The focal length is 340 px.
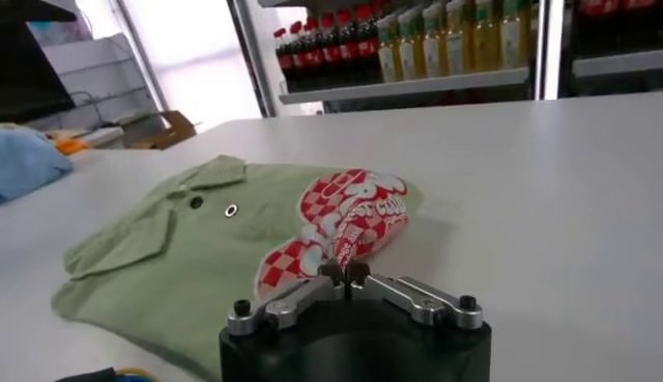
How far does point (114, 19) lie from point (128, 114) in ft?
2.408

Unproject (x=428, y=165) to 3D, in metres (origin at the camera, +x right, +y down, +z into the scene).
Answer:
(0.106, -0.034, 0.390)

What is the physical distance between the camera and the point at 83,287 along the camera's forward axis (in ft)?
1.059

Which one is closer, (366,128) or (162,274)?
(162,274)

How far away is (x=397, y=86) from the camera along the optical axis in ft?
3.629

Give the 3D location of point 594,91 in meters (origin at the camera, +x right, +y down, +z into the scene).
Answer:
(0.773, -0.308, 1.017)

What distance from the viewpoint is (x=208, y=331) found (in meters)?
0.233

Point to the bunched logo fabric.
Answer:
(347, 224)

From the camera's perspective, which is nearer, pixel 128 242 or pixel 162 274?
pixel 162 274

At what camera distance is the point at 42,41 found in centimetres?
252.3

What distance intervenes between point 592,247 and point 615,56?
83.6 cm

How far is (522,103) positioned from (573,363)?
0.405m

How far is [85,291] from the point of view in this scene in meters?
0.317

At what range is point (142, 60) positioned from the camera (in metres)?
2.783

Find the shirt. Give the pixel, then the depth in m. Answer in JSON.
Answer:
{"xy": [175, 260], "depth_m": 0.323}

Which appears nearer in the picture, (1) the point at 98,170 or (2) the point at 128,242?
(2) the point at 128,242

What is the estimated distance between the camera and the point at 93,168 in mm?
752

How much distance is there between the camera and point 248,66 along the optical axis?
4.268 ft

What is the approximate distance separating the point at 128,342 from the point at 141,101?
3267 millimetres
